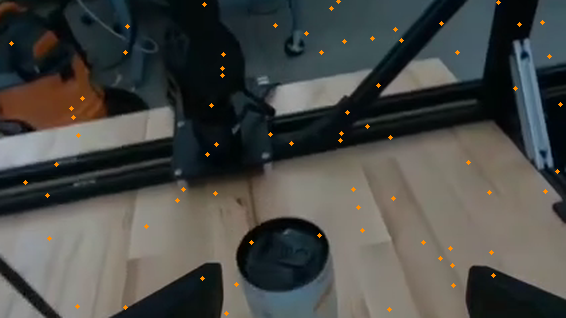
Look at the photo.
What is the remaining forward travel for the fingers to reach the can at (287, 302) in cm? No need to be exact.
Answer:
11
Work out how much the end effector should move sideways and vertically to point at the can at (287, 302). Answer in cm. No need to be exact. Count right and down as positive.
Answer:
[-3, 7]
